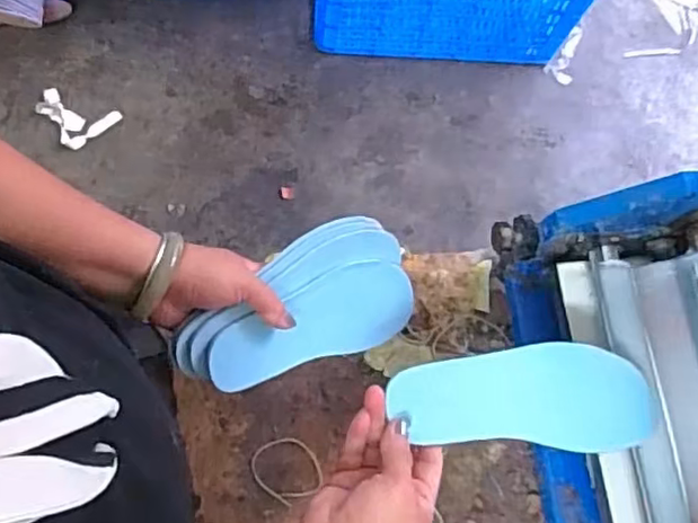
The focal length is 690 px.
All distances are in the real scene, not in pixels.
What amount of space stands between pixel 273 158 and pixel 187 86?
10.79 inches

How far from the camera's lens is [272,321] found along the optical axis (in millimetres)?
535

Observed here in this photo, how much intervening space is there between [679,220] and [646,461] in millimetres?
208

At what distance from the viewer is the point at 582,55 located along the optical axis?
1680 millimetres

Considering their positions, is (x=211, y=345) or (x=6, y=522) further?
(x=211, y=345)

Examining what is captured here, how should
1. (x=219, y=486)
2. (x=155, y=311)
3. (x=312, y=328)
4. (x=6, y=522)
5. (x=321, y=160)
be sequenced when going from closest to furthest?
1. (x=6, y=522)
2. (x=155, y=311)
3. (x=312, y=328)
4. (x=219, y=486)
5. (x=321, y=160)

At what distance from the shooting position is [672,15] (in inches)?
68.32

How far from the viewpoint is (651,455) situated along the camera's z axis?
0.627m

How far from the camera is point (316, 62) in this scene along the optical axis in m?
1.595

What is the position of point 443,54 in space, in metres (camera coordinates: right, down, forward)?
(0.217, -0.494, 1.608)

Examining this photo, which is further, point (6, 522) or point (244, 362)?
point (244, 362)

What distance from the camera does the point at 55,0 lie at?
57.76 inches

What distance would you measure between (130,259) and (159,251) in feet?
0.076

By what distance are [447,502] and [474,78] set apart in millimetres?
1160

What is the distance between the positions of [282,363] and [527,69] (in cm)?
129.9

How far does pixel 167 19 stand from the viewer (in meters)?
1.587

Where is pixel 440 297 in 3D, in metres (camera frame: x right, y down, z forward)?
(0.093, 0.035, 0.751)

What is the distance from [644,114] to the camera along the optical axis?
5.425 ft

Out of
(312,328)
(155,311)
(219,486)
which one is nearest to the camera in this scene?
(155,311)

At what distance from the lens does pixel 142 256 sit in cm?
47.9

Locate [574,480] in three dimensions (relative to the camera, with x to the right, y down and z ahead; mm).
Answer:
(203, 198, 675)

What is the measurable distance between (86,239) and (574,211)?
403 millimetres

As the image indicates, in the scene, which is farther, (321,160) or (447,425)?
(321,160)
